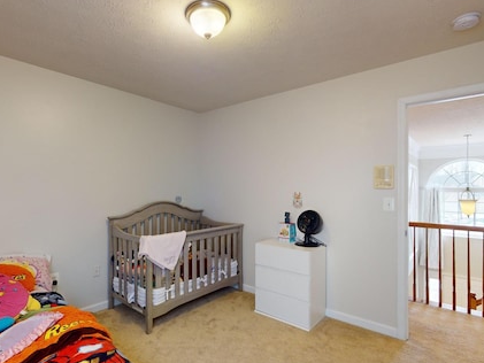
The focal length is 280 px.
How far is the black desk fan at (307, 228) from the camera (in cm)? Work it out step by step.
Edges: (309, 209), (309, 247)
Real span ≈ 36.9 cm
Apparent span = 247 - 209 = 38 px
Distance from the camera = focal length * real span / apparent span = 280 * 36.9 / 38 = 271.9 cm
